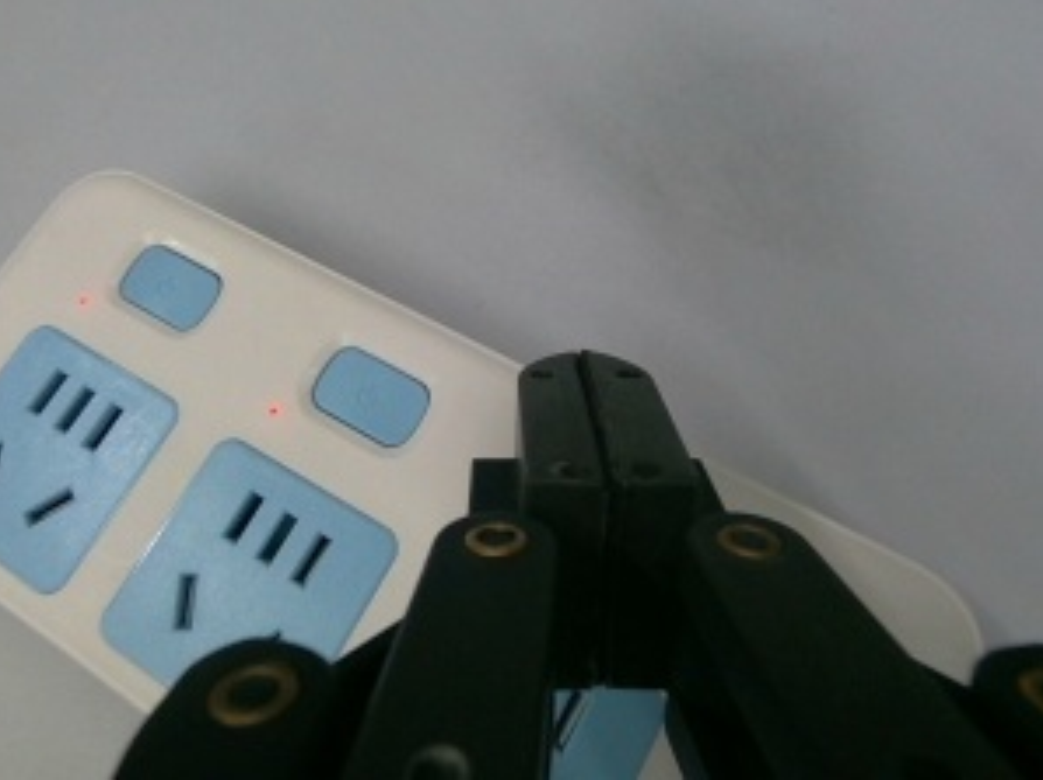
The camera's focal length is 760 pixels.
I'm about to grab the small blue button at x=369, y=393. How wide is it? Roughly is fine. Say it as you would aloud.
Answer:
one centimetre
